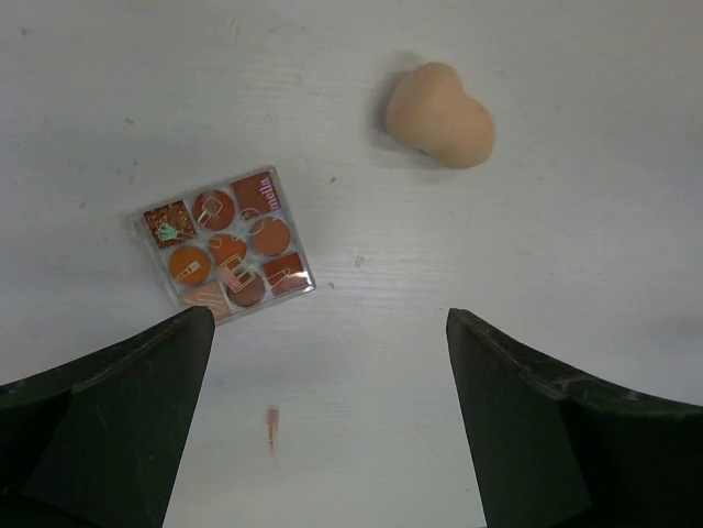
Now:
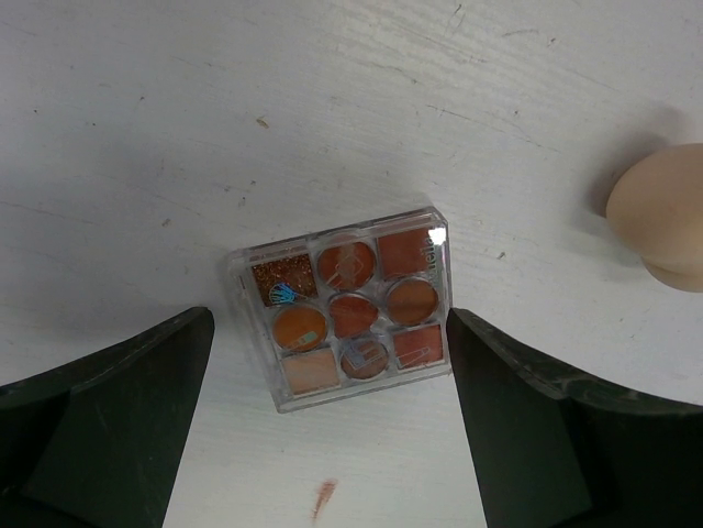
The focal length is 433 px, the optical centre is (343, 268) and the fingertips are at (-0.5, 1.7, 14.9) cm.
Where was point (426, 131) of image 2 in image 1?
[243, 103]
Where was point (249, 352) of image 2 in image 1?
[156, 293]
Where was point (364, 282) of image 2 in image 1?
[229, 222]
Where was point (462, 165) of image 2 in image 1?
[277, 121]
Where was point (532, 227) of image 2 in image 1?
[345, 154]
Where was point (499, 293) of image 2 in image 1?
[341, 212]
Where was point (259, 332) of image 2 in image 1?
[160, 275]
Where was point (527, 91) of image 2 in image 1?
[302, 62]
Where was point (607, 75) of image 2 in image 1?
[351, 40]
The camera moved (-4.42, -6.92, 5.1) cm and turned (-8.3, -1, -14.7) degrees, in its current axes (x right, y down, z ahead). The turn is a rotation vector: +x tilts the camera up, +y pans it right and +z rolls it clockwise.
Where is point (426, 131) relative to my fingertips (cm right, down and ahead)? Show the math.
Same point in image 1: (243, 103)
Lens distortion: small
Corrected for the turn = (243, 103) rotated by (8.3, 1, 14.7) degrees = (300, 7)
Disparity in x = 300 − 426 = -126 px
Pixels from centre = 300 − 343 = -43 px
Depth = (focal length × move right − pixels from centre × move ahead) ÷ disparity = (433 × (-4.42) − (-43) × 5.1) ÷ (-126) = (-1913.86 − (-219.3)) ÷ (-126) = -1694.56 ÷ (-126) = 13.4 cm
Right of the camera = (x − centre x) × depth ÷ focal length = (426 − 343) × 13.4 ÷ 433 = 2.6 cm
Down from the camera = (y − centre y) × depth ÷ focal length = (131 − 268) × 13.4 ÷ 433 = -4.2 cm
From the fingertips = (right, down, depth) − fingertips = (2.6, -4.2, 13.4) − (-0.5, 1.7, 14.9) = (3.1, -5.9, -1.5) cm
Between the fingers? no
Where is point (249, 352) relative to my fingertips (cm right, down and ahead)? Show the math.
Same point in image 1: (156, 293)
Lens distortion: small
Corrected for the turn = (156, 293) rotated by (8.3, 1, 14.7) degrees = (171, 183)
Disparity in y = 183 − 352 = -169 px
Pixels from centre = 183 − 268 = -85 px
Depth = (focal length × move down − pixels from centre × move ahead) ÷ disparity = (433 × (-6.92) − (-85) × 5.1) ÷ (-169) = (-2996.36 − (-433.5)) ÷ (-169) = -2562.86 ÷ (-169) = 15.2 cm
Right of the camera = (x − centre x) × depth ÷ focal length = (249 − 343) × 15.2 ÷ 433 = -3.3 cm
Down from the camera = (y − centre y) × depth ÷ focal length = (352 − 268) × 15.2 ÷ 433 = 2.9 cm
From the fingertips = (right, down, depth) − fingertips = (-3.3, 2.9, 15.2) − (-0.5, 1.7, 14.9) = (-2.8, 1.2, 0.3) cm
Between the fingers? maybe
